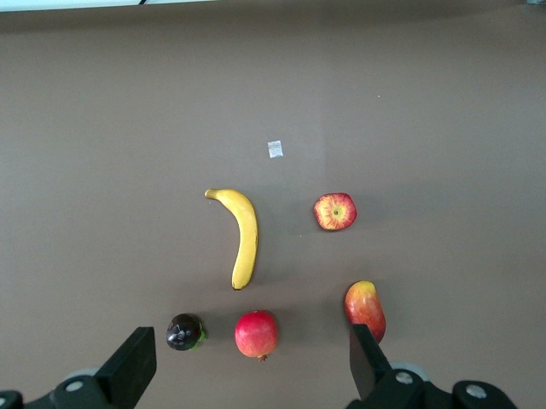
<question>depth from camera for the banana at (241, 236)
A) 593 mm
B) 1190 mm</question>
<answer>A)</answer>
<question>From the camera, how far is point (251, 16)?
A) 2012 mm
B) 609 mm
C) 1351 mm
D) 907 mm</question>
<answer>B)</answer>
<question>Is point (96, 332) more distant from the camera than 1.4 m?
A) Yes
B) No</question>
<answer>B)</answer>
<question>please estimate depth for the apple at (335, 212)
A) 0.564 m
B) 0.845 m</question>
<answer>A)</answer>
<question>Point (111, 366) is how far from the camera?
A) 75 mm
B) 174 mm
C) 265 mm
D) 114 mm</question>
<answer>D)</answer>
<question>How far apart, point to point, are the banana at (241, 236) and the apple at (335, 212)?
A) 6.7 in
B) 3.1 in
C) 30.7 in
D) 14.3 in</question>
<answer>A)</answer>
